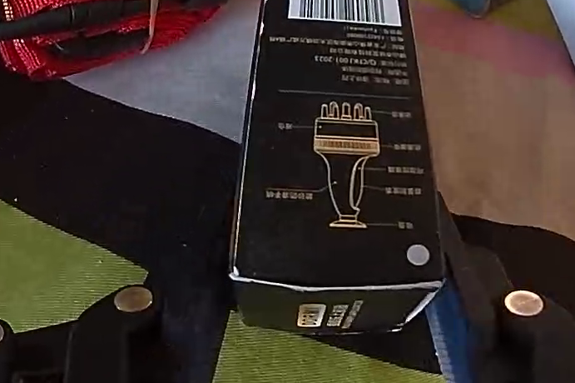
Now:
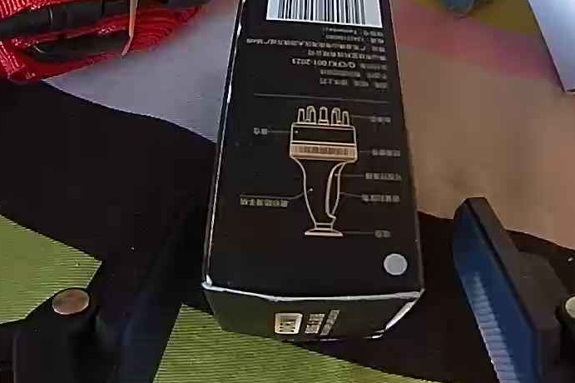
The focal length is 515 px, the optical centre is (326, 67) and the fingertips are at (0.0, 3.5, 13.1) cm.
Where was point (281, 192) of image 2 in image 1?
[306, 185]
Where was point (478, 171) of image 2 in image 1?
[497, 167]
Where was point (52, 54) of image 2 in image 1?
[73, 52]
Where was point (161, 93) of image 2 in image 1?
[180, 92]
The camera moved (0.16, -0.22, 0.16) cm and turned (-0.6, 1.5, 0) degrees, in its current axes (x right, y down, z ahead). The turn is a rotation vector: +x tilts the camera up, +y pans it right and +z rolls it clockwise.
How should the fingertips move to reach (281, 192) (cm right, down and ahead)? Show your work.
Same point in image 1: (306, 185)
Lens distortion: too large to triangulate
Depth by eye ≈ 9.2 cm
Right of the camera = (x - centre x) * depth / focal length = (281 - 326) * 9.2 / 515 = -0.8 cm
Down from the camera = (y - centre y) * depth / focal length = (192 - 67) * 9.2 / 515 = 2.2 cm
Offset = (right, down, depth) - fingertips = (-0.8, 2.2, 9.2) - (0.0, 3.5, 13.1) = (-0.8, -1.3, -3.9) cm
Between the fingers? no
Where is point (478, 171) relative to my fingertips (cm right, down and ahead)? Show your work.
Same point in image 1: (497, 167)
Lens distortion: small
With the camera's turn undone = (497, 167) rotated by (0.6, -1.5, 0) degrees = (482, 161)
Parallax in y = 161 - 171 = -10 px
Pixels from centre = 161 - 67 = 94 px
Depth = (focal length * move down - pixels from centre * move ahead) / parallax = (515 * (-0.22) - 94 * 0.16) / (-10) = (-113.3 - 15.04) / (-10) = -128.34 / (-10) = 12.8 cm
Right of the camera ≈ 4.0 cm
Down from the camera ≈ 2.7 cm
Offset = (right, down, depth) - fingertips = (4.0, 2.7, 12.8) - (0.0, 3.5, 13.1) = (4.0, -0.8, -0.3) cm
Between the fingers? maybe
